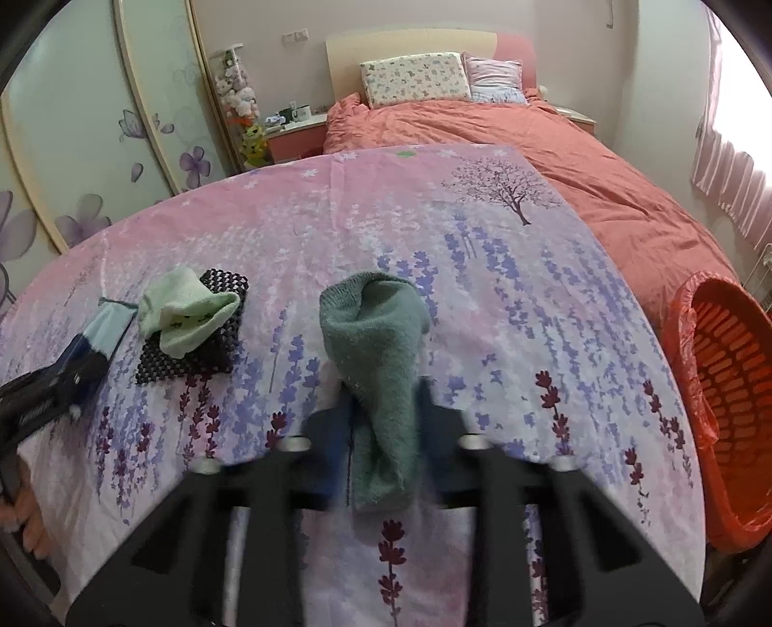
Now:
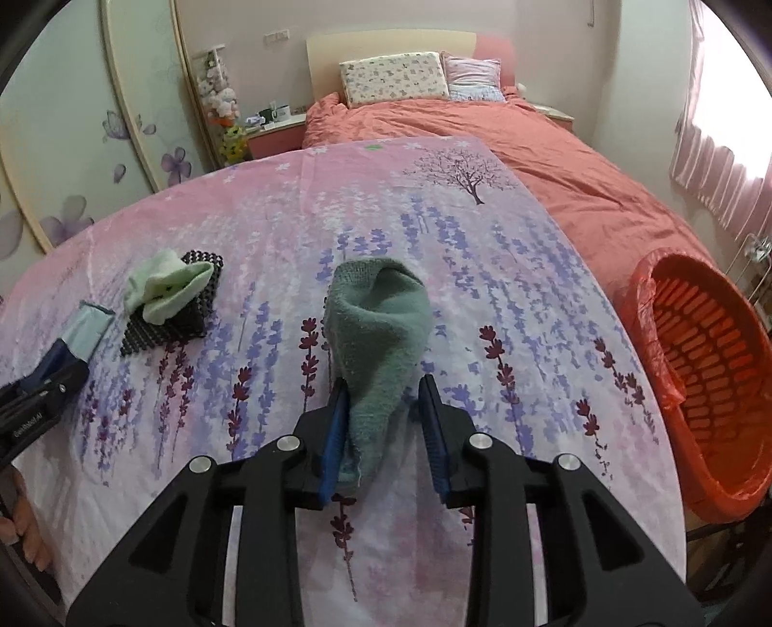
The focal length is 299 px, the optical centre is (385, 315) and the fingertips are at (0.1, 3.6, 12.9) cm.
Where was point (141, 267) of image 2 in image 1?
[156, 283]
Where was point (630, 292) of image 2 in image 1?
[671, 321]
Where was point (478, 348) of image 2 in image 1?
[534, 397]
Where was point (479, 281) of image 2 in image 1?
[534, 318]
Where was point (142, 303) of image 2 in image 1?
[158, 329]
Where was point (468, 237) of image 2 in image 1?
[518, 264]
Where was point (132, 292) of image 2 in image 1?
[148, 313]
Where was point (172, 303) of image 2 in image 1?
[192, 337]
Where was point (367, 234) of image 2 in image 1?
[410, 257]
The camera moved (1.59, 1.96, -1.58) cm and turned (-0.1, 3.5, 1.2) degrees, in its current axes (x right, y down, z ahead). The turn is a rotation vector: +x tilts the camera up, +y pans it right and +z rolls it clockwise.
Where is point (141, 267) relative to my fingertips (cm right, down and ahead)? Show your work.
Match in image 1: (156, 283)
Lens distortion: too large to triangulate
Estimated depth ≈ 18.0 cm
Right of the camera ≈ -19.9 cm
Down from the camera ≈ -3.8 cm
Offset = (right, down, depth) - fingertips = (-19.9, -3.8, 18.0) - (0.1, 3.6, 12.9) = (-20.0, -7.4, 5.1) cm
Between the fingers? no
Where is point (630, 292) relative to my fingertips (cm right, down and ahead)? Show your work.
Match in image 1: (671, 321)
Lens distortion: too large to triangulate
Estimated depth ≈ 17.8 cm
Right of the camera ≈ 19.6 cm
Down from the camera ≈ -1.8 cm
Offset = (right, down, depth) - fingertips = (19.6, -1.8, 17.8) - (0.1, 3.6, 12.9) = (19.5, -5.4, 4.9) cm
Between the fingers? no
